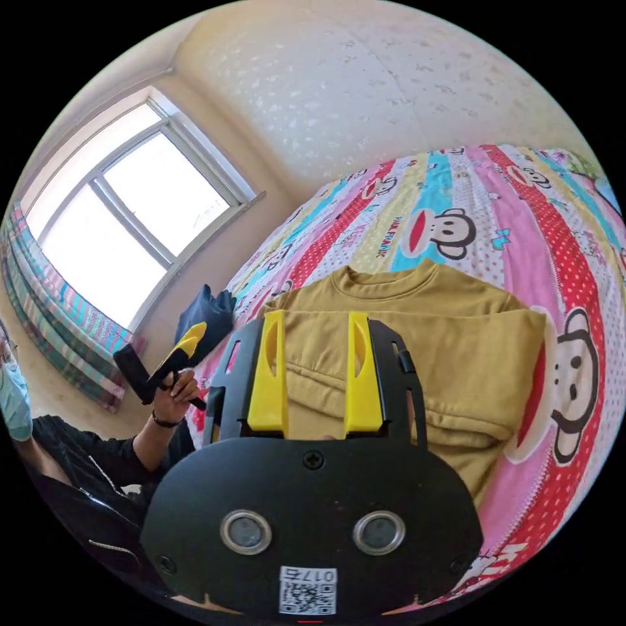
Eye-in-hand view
In camera coordinates, the surface at [166, 326] has a depth of 1091 millimeters.
The actual distance between the surface at [161, 239] and the surface at [166, 326] is close to 673 millimeters.
The surface at [178, 272] is more remote from the camera than the surface at [199, 424] by 700 millimeters.
Seen from the camera, the surface at [223, 165] lies at a depth of 1082 millimeters.
